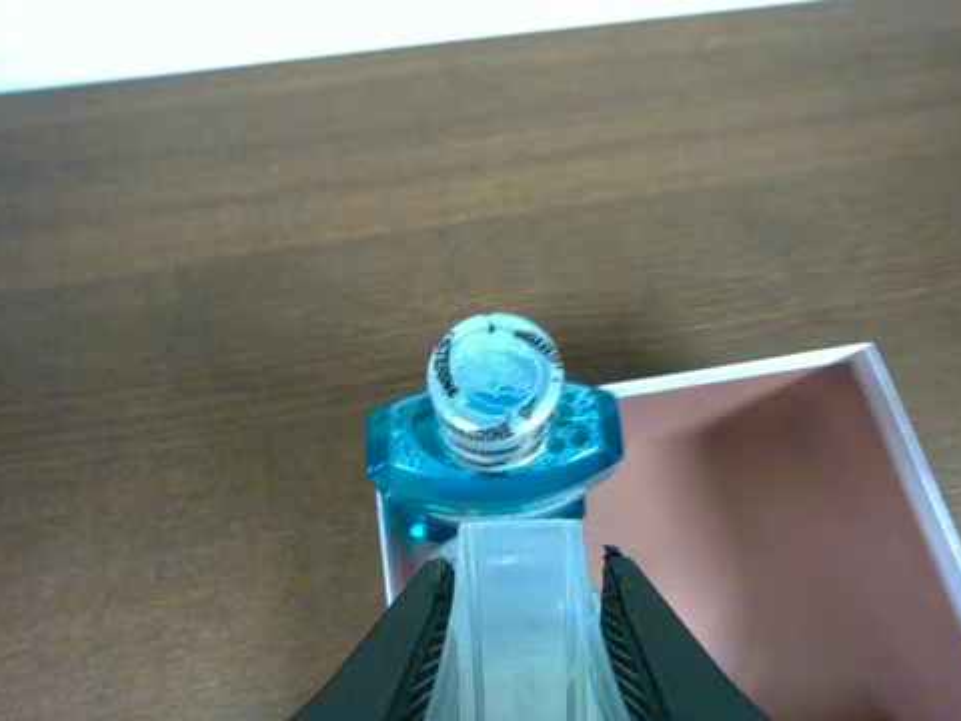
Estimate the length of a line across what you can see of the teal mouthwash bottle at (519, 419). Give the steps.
True size ≈ 7.1 cm
Opposite edges: (370, 476), (601, 389)
Size in the image = √((601 − 370)² + (476 − 389)²) = 247 px
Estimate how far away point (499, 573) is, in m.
0.083
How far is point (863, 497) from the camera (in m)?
0.258
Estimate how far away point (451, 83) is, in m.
0.422
